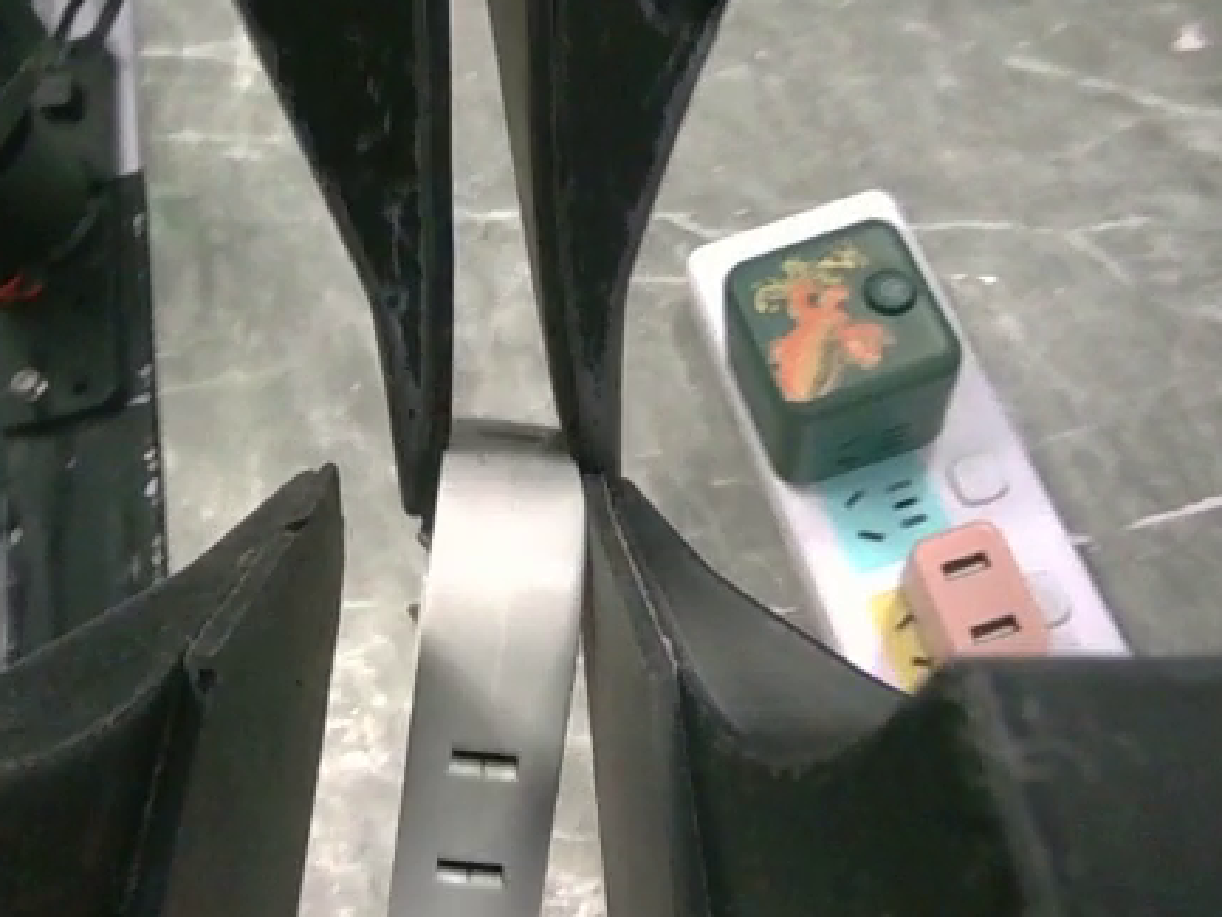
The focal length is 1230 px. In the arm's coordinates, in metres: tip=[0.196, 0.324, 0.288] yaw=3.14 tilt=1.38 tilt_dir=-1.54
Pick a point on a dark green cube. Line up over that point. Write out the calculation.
Dark green cube: at (842, 331)
Spot straight below the gripper: (463, 500)
Gap right in the picture ≈ 0.070 m
Gap up in the picture ≈ 0.121 m
Picture right, in the arm's axes = (cos(yaw), sin(yaw)) = (cos(3.14), sin(3.14)) = (-1.000, 0.002)
Picture up, in the arm's axes = (-sin(yaw), cos(yaw)) = (-0.002, -1.000)
Move = gap right * picture right + gap up * picture up = 0.070 * (-1.000, 0.002) + 0.121 * (-0.002, -1.000) = (-0.070, -0.121) m
Target = tip + move = (0.196, 0.324) + (-0.070, -0.121) = (0.126, 0.203) m
Distance to move = sqrt((-0.070)^2 + (-0.121)^2) = 0.140 m
Lined up already (within 0.02 m)? 0.140 >= 0.02, so no
